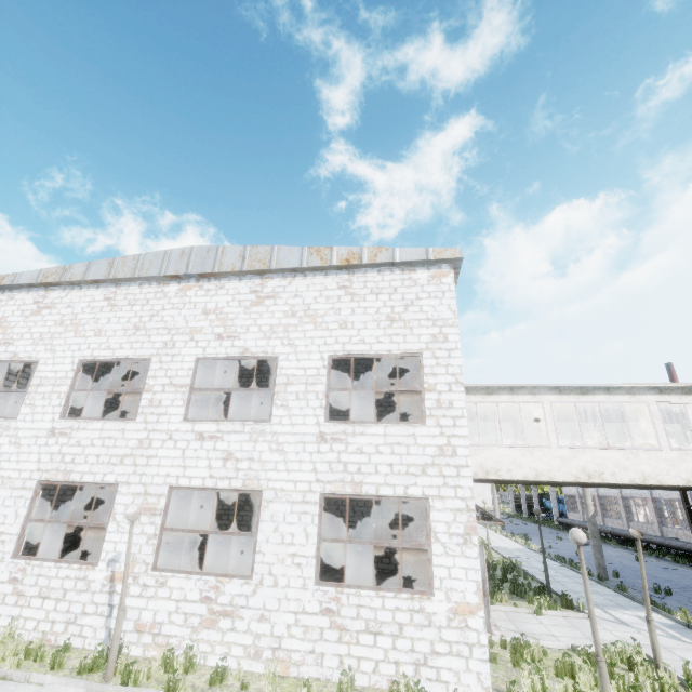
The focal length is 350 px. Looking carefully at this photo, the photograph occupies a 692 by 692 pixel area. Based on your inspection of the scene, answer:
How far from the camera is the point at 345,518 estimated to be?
17469 millimetres

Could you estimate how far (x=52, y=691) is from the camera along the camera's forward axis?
698cm

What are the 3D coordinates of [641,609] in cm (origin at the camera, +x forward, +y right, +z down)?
(1373, 1174, 1045)

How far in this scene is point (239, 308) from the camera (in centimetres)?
1198

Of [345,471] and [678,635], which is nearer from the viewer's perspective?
[345,471]

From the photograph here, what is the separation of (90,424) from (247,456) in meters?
5.58

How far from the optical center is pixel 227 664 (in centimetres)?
823

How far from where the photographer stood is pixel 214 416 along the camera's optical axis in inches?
811

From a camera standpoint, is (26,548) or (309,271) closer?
(309,271)

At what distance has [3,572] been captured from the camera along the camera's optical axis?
32.3 feet

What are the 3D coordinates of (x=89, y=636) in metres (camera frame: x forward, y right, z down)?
(8.91, -6.62, 7.48)

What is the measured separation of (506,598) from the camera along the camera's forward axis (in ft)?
45.2

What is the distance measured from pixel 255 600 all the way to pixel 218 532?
1.92m

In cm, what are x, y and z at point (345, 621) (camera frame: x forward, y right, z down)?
(820, -1, 652)

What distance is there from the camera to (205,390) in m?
11.0

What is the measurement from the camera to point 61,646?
8141 mm

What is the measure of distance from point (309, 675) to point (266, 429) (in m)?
5.77

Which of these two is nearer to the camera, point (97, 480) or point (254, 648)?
point (254, 648)

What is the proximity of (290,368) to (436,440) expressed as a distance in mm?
4822

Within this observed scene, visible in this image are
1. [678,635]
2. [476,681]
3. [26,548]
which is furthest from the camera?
[26,548]

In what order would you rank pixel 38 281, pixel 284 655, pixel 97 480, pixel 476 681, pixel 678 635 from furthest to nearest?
pixel 38 281, pixel 678 635, pixel 97 480, pixel 284 655, pixel 476 681

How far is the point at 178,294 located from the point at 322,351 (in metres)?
6.00

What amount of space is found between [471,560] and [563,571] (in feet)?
55.3
